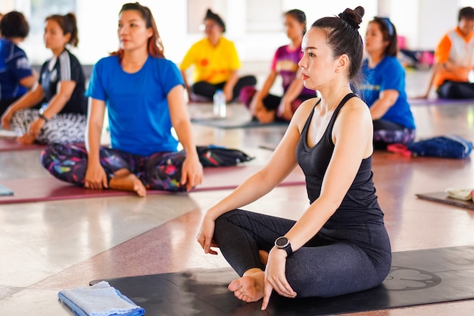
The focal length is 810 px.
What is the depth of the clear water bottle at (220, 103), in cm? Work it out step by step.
Edges: (220, 89), (220, 117)
Actual span ≈ 25.5 cm
Apparent span = 117 - 89 = 28 px
Depth = focal length × actual span / apparent span = 810 × 25.5 / 28 = 737.7 cm
